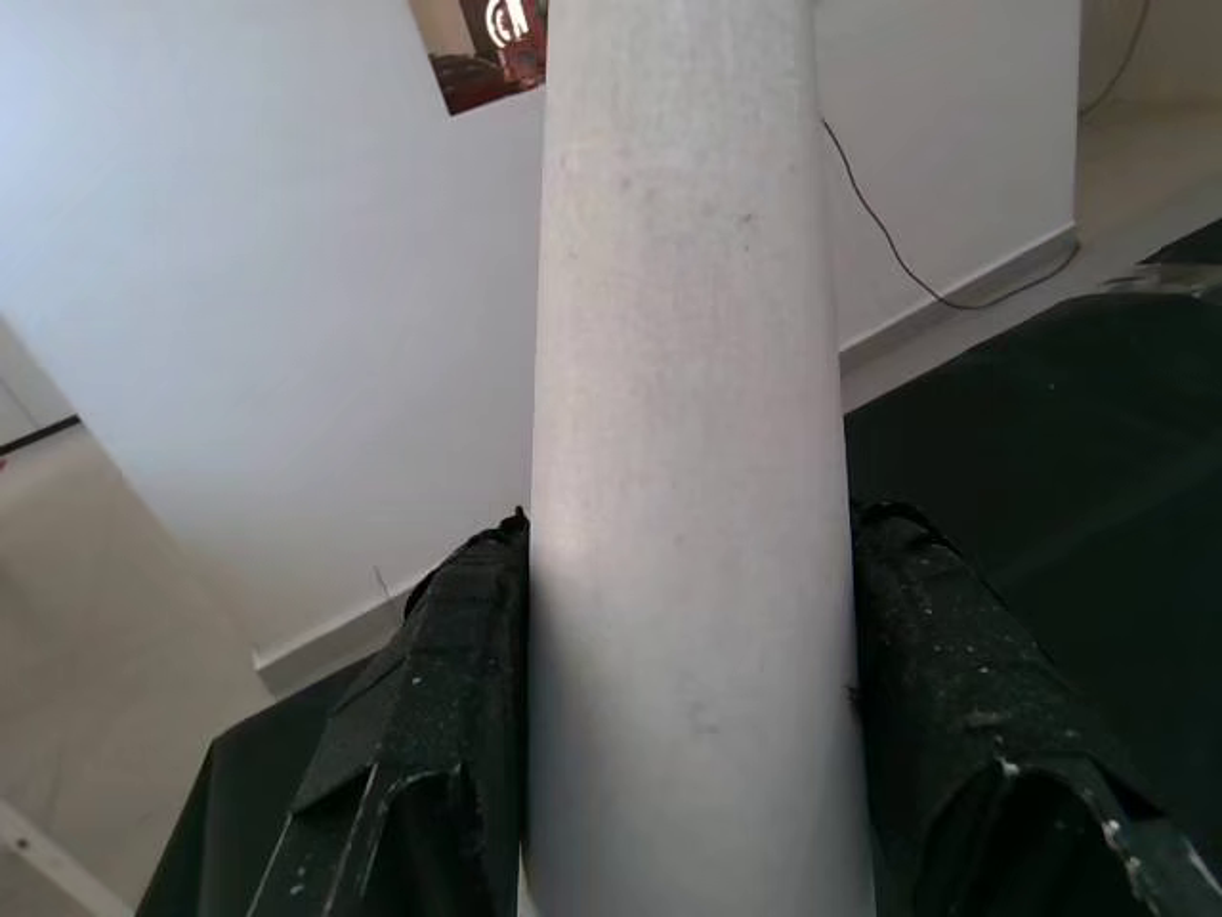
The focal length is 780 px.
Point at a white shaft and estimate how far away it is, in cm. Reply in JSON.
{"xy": [697, 772], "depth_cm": 7.1}
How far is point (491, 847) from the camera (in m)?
0.063
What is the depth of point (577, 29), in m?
0.082
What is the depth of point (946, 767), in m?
0.061
